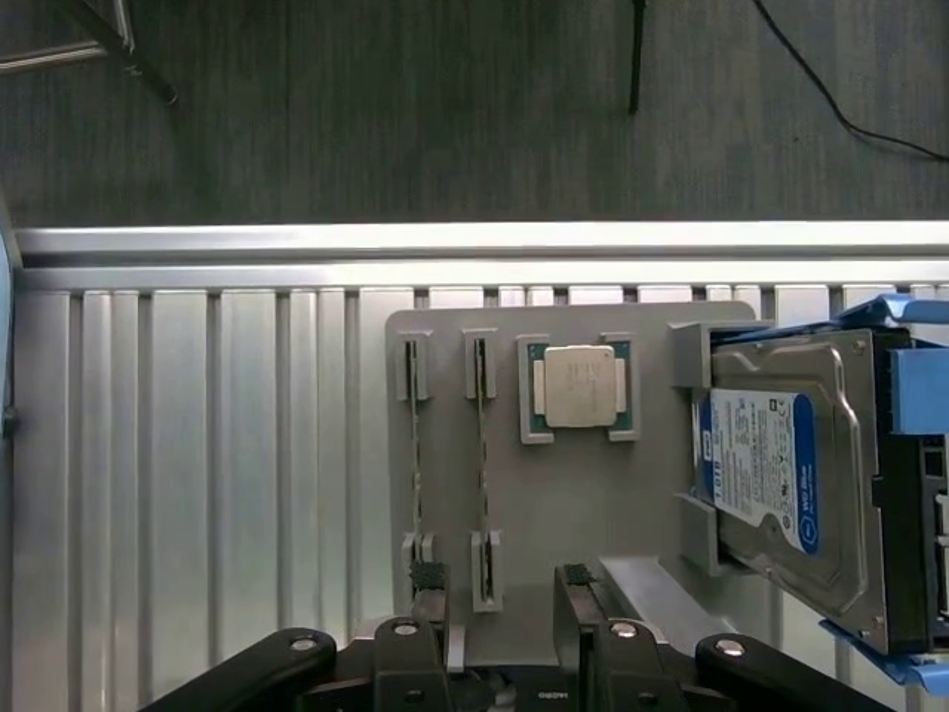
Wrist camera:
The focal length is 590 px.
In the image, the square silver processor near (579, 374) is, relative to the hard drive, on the left.
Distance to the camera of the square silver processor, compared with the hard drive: farther.
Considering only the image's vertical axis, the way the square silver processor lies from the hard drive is up.
